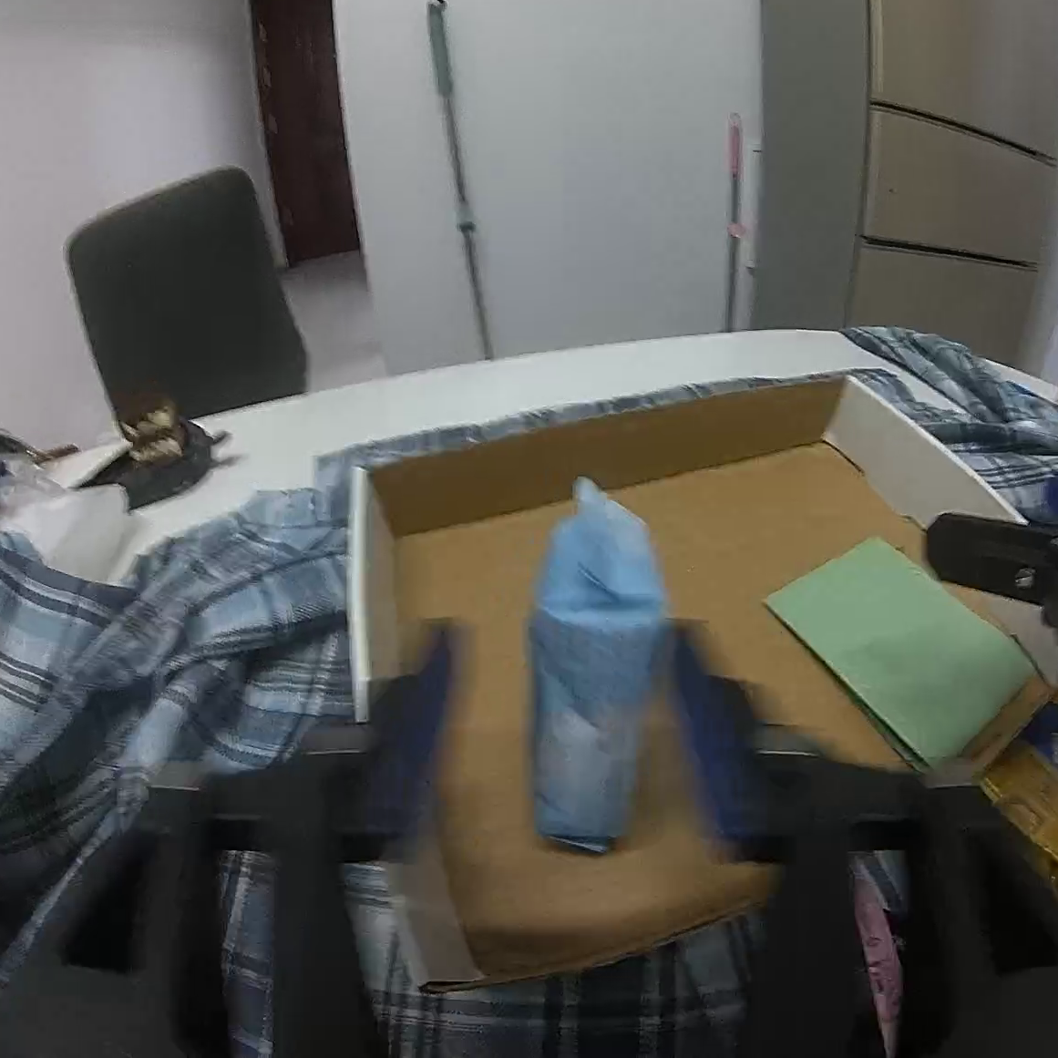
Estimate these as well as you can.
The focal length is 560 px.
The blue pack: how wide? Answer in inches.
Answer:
1.0 inches.
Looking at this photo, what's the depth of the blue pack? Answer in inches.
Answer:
4.0 inches.
